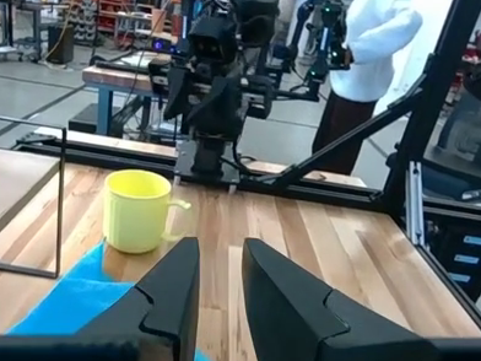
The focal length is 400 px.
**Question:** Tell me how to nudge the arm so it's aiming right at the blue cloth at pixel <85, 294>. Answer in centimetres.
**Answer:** Correction is 10.6 cm left and 15.7 cm down.

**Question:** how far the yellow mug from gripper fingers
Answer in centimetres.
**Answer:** About 41.8 cm from the yellow mug.

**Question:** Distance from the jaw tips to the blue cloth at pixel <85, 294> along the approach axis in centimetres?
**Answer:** Estimated 20.8 cm.

